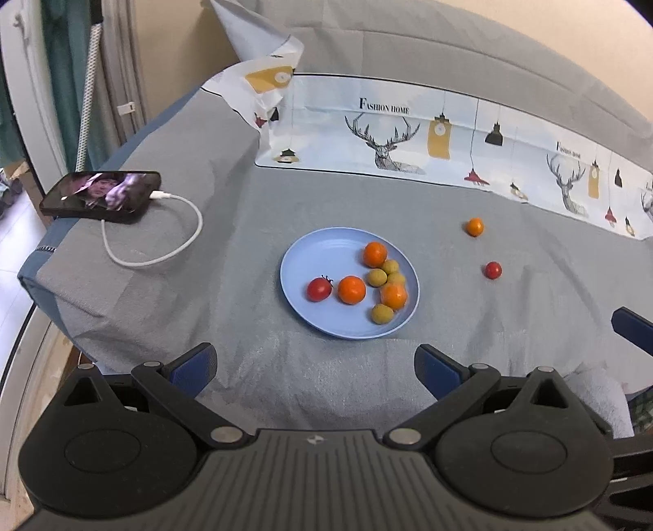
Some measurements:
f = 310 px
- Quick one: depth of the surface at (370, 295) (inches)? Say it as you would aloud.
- Sixteen inches.
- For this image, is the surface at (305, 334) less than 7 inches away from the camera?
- No.
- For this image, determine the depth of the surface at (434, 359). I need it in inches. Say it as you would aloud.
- Five inches.
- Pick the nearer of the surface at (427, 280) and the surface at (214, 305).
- The surface at (214, 305).
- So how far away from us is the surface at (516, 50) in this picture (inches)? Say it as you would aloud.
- Twenty inches.
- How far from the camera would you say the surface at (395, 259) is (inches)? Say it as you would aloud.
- Eighteen inches.
